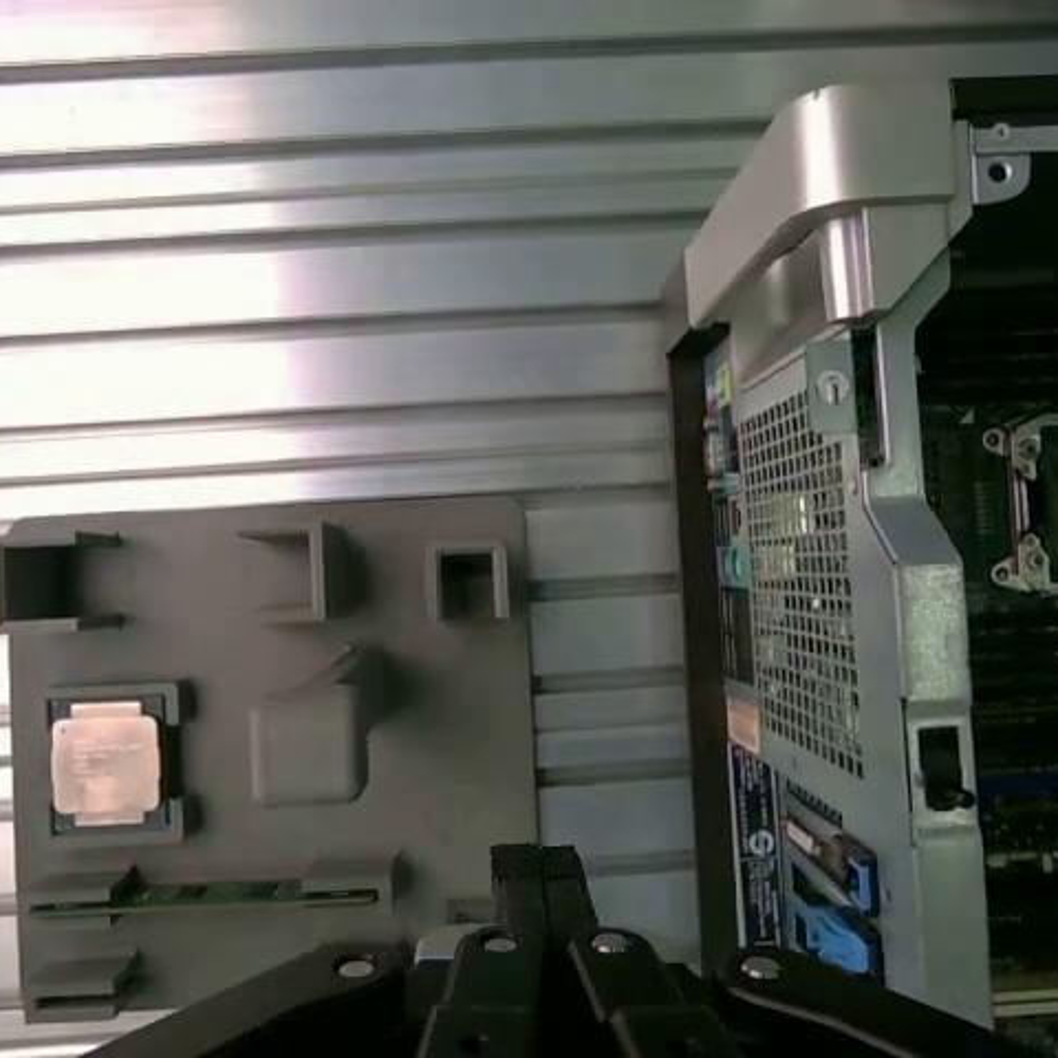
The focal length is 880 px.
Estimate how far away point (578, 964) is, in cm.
10.8
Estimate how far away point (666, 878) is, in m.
0.373
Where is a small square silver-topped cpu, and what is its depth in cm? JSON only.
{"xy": [104, 739], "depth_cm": 35.0}
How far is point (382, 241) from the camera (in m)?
0.381
